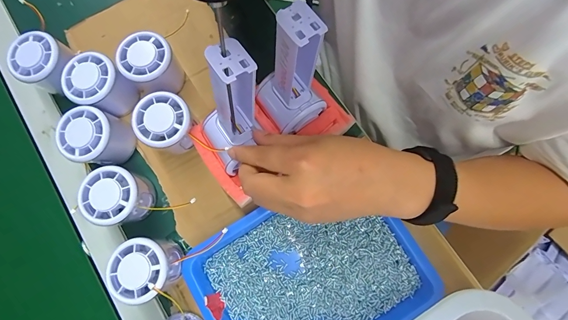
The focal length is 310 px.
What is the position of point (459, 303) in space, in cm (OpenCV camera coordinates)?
(14.2, 11.6, 25.4)

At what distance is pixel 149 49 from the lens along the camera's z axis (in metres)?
0.318

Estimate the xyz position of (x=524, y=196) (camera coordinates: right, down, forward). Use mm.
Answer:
(221, 34, 288)

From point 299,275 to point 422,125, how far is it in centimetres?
22.5

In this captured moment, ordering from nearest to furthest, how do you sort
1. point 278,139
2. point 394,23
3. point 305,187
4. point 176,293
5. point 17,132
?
1. point 305,187
2. point 278,139
3. point 394,23
4. point 176,293
5. point 17,132

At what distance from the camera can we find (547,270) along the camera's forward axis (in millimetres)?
713

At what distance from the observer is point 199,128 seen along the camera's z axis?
1.041 ft

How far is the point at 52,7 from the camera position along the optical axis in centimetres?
39.8

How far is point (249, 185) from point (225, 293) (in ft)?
0.475

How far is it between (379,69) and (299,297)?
0.885ft

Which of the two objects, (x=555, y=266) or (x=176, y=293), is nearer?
(x=176, y=293)

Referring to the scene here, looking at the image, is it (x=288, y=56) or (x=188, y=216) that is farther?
(x=188, y=216)

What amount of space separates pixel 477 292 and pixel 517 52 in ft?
0.623

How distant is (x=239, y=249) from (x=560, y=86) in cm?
31.3

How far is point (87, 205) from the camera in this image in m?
0.295

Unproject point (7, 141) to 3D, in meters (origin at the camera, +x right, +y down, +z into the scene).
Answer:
(-0.853, -0.057, 0.918)

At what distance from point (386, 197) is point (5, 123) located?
1.150 meters

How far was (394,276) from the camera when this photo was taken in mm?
327

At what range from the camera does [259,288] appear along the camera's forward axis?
1.065ft

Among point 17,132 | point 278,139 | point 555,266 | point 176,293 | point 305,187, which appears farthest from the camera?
point 17,132

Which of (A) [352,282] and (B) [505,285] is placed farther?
(B) [505,285]

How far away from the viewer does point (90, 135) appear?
300mm

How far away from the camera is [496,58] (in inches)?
9.38
